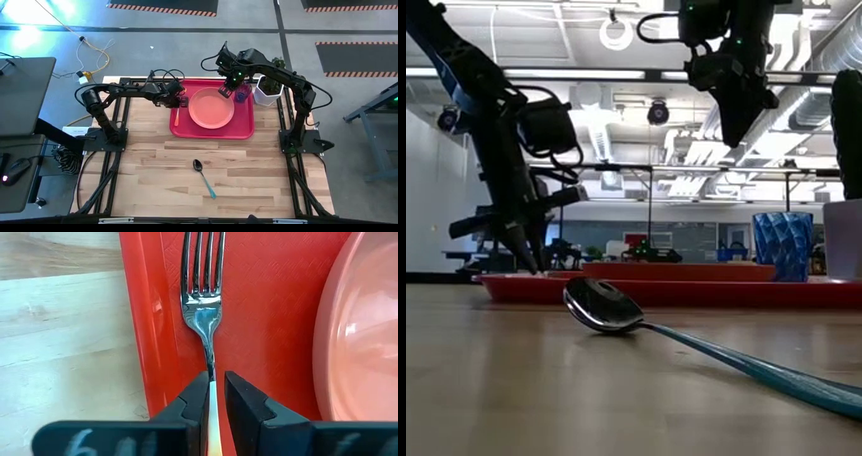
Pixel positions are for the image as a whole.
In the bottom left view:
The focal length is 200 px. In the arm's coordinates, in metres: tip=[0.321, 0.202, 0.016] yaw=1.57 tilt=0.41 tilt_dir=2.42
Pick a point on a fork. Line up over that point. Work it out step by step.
Fork: pixel (203, 294)
Where the gripper would land: (204, 372)
Gap right in the picture ~ -0.003 m
Gap up in the picture ~ 0.051 m
Picture right, in the arm's axes = (cos(yaw), sin(yaw)) = (cos(1.57), sin(1.57)) = (0.001, 1.000)
Picture up, in the arm's axes = (-sin(yaw), cos(yaw)) = (-1.000, 0.001)
Move = gap right * picture right + gap up * picture up = -0.003 * (0.001, 1.000) + 0.051 * (-1.000, 0.001) = (-0.051, -0.003) m
New position = tip + move = (0.321, 0.202) + (-0.051, -0.003) = (0.270, 0.199) m
Distance to move = sqrt((-0.051)**2 + (-0.003)**2) = 0.051 m
Already lined up (within 0.02 m)? 0.051 >= 0.02, so no
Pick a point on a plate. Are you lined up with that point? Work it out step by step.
Plate: pixel (364, 331)
Where the gripper would land: (204, 372)
Gap right in the picture ~ 0.134 m
Gap up in the picture ~ 0.029 m
Picture right, in the arm's axes = (cos(yaw), sin(yaw)) = (cos(1.57), sin(1.57)) = (0.001, 1.000)
Picture up, in the arm's axes = (-sin(yaw), cos(yaw)) = (-1.000, 0.001)
Move = gap right * picture right + gap up * picture up = 0.134 * (0.001, 1.000) + 0.029 * (-1.000, 0.001) = (-0.029, 0.134) m
New position = tip + move = (0.321, 0.202) + (-0.029, 0.134) = (0.292, 0.336) m
Distance to move = sqrt((-0.029)**2 + 0.134**2) = 0.137 m
Lined up (within 0.02 m)? 0.137 >= 0.02, so no
